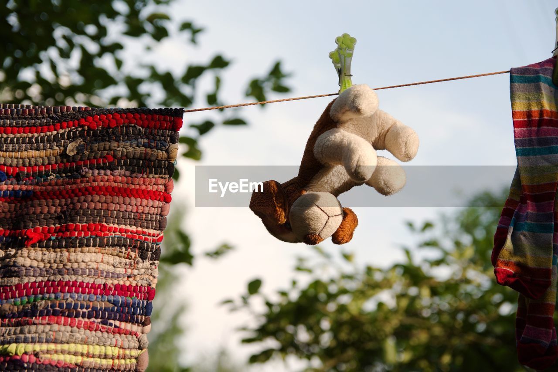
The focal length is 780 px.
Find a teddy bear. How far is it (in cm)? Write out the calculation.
Location: (336, 169)
Edge pixels: (276, 236), (388, 114)
Span in the image = sqrt((388 - 276)^2 + (236 - 114)^2) = 166 px
Real span ≈ 15.9 cm
Distance = focal length * real span / span in the image = 780 * 15.9 / 166 = 74.7 cm
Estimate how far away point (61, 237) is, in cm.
75.7
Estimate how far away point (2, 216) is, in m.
0.779
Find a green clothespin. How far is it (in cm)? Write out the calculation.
Location: (343, 59)
Edge pixels: (341, 92), (344, 33)
Span in the image = sqrt((344 - 341)^2 + (92 - 33)^2) = 59 px
Real span ≈ 6.0 cm
Distance = focal length * real span / span in the image = 780 * 6.0 / 59 = 79.3 cm
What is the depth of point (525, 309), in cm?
80.1
